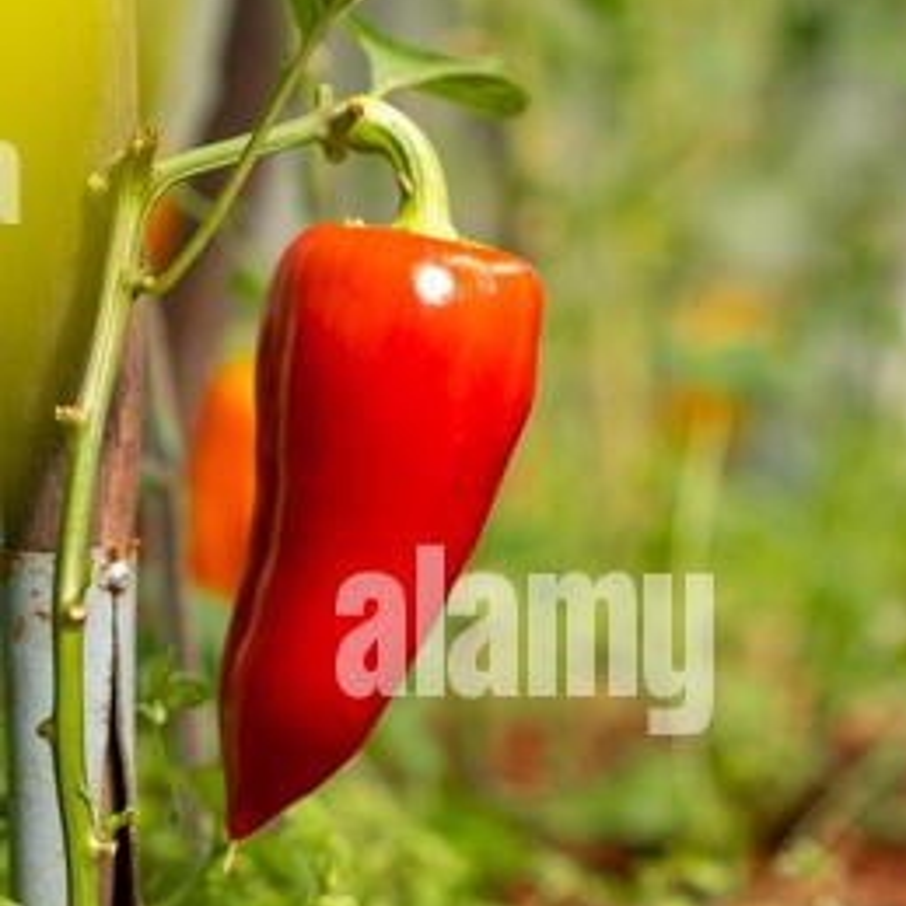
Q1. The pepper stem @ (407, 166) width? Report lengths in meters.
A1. 0.008 m.

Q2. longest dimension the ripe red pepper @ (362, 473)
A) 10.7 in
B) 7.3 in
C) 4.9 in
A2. C

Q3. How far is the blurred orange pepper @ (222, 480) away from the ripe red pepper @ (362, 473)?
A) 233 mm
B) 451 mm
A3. A

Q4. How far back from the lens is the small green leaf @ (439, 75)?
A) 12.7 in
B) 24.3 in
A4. B

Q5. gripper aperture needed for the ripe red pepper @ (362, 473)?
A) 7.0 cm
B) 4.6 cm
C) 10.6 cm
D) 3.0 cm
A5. B

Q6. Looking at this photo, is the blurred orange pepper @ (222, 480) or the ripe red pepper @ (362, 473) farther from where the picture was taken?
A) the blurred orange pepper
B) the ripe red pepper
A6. A

